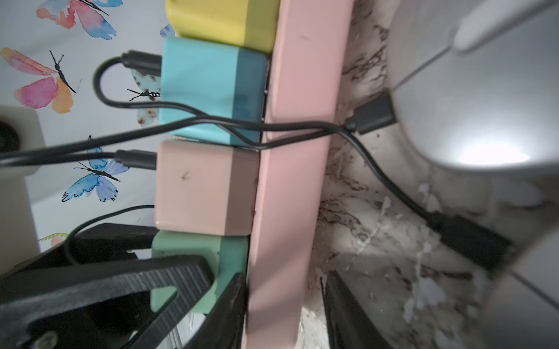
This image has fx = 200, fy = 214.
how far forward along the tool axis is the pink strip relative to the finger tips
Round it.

Approx. 2 cm

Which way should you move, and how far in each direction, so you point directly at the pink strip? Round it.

1 cm right / 10 cm up

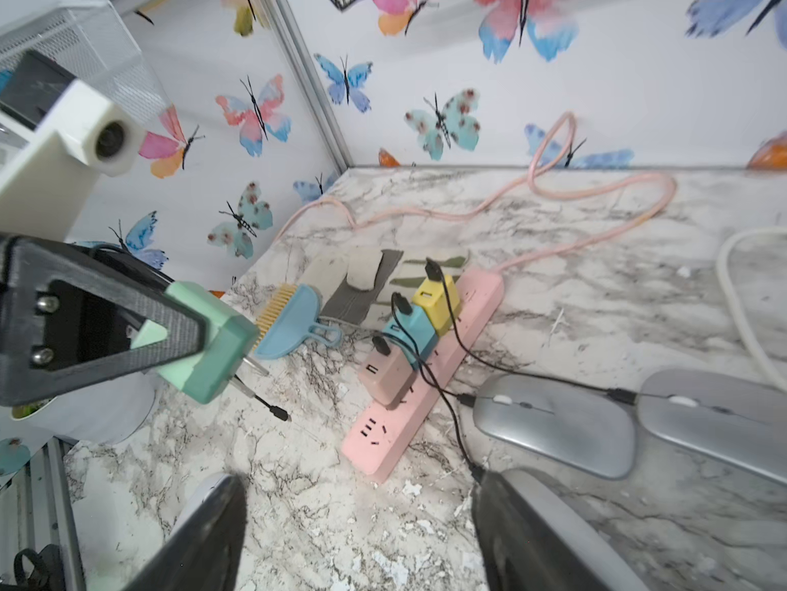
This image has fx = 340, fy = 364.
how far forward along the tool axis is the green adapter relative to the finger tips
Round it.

Approx. 7 cm

